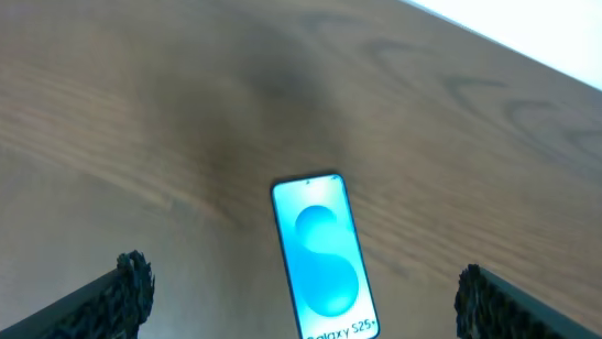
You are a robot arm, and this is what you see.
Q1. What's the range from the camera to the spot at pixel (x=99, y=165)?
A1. 31 cm

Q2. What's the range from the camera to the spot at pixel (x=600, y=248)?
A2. 44 cm

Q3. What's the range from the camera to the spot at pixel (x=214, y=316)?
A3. 30 cm

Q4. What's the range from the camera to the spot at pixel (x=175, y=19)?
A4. 37 cm

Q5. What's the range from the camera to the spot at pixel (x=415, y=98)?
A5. 43 cm

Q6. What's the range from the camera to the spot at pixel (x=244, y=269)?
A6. 32 cm

